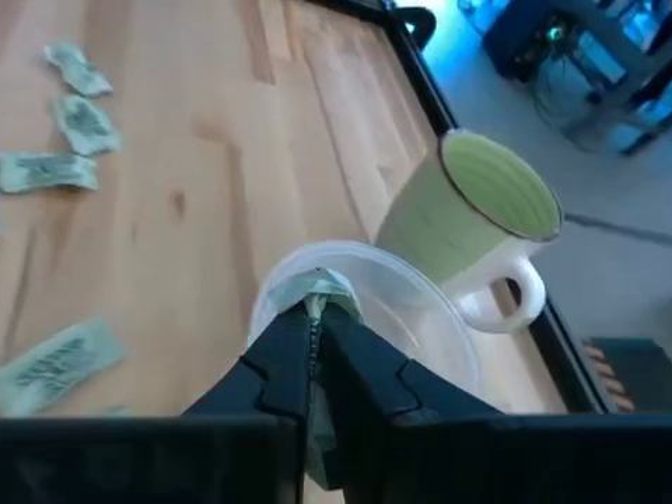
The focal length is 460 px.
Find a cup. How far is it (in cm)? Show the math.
Location: (472, 217)
Edge pixels: (415, 172), (542, 282)
Span in pixels = sqrt((542 - 415)^2 + (282 - 172)^2) = 168 px
Physical span: about 9.5 cm
Depth = focal length * physical span / span in pixels = 460 * 9.5 / 168 = 26.0 cm
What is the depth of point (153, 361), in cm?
23.6
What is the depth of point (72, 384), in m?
0.21
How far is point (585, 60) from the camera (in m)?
3.22
